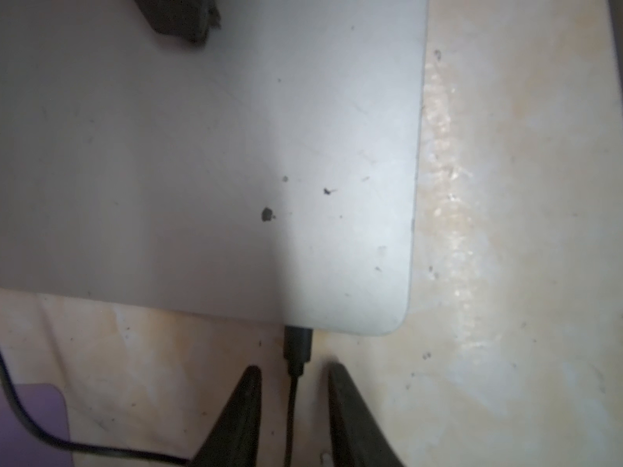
**Give me the depth of pixel x=384, y=325.
1) 8.2 cm 2) 13.2 cm 3) 21.3 cm 4) 34.4 cm**
1

**Would pixel x=175, y=382 be more than 4 cm from the camera in this shot?
1) No 2) Yes**
2

**How far is pixel x=384, y=325 away from pixel x=156, y=28?
1) 5.2 cm 2) 10.9 cm**
2

**Depth reading at pixel x=392, y=367?
1) 9.5 cm 2) 15.4 cm**
1

**From the camera's point of view, which is nearer: pixel x=156, y=28 or pixel x=29, y=305?
1) pixel x=156, y=28 2) pixel x=29, y=305**
1

**In this picture, how far from the camera is pixel x=519, y=415?
1) 9.1 cm 2) 15.8 cm 3) 3.0 cm 4) 5.2 cm**
1

